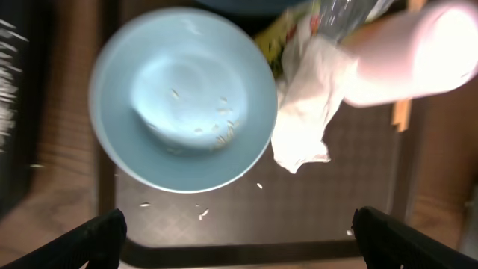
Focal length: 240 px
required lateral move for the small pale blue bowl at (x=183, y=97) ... left
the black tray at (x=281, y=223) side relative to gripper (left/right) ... right
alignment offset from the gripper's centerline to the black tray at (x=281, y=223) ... 4.0 cm right, 11.0 cm down
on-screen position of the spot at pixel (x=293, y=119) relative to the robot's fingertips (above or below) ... above
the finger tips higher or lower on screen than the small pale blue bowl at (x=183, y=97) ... lower
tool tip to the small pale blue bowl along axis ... 12.4 cm
